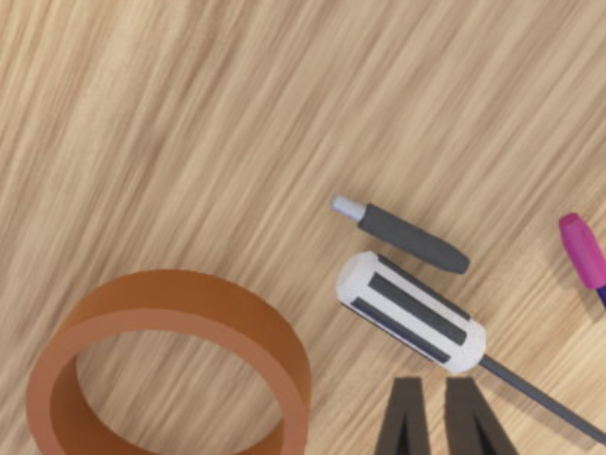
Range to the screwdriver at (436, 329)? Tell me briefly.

It's 8.3 inches away.

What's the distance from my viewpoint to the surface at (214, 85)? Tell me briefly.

Roughly 8.0 inches from the viewpoint.

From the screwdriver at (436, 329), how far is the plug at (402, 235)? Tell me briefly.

Roughly 1.2 inches in a straight line.

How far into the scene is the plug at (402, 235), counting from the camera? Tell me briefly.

Around 8.2 inches.

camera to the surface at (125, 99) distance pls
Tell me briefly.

8.1 inches, roughly.

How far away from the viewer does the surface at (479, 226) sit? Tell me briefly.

8.5 inches.

